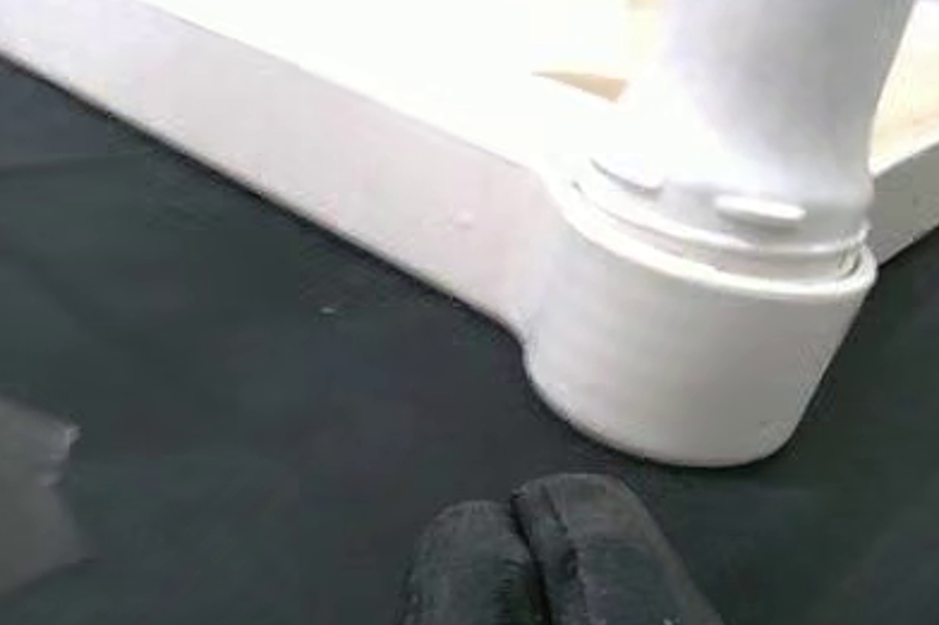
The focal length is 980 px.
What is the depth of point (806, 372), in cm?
18.3
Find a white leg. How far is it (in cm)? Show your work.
Position in the image: (710, 276)
Opposite edges: (619, 104), (867, 166)
Size in pixels = sqrt((867 - 619)^2 + (166 - 104)^2) = 256 px
Physical size ≈ 4.4 cm
Distance from the camera = focal length * physical size / size in pixels = 980 * 4.4 / 256 = 16.8 cm
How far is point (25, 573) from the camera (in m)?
0.14
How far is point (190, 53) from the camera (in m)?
0.25
